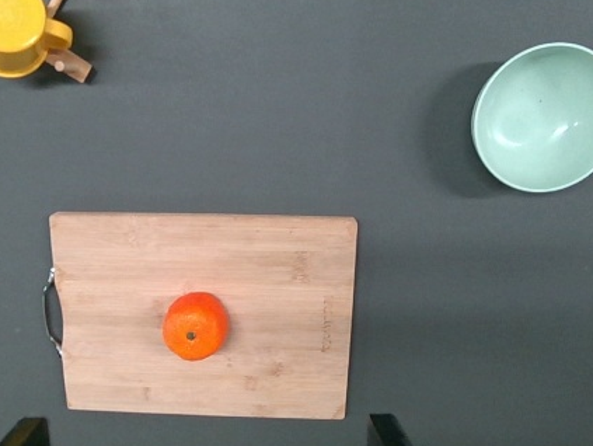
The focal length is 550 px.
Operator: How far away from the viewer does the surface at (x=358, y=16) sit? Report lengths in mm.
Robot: Estimated at 549 mm.
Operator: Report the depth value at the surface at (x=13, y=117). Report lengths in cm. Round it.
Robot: About 55 cm from the camera.
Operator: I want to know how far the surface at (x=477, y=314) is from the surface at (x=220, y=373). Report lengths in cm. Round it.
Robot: It's about 30 cm.
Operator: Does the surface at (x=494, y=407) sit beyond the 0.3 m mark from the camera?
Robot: Yep.
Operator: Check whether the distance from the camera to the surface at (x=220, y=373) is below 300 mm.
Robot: Nope.
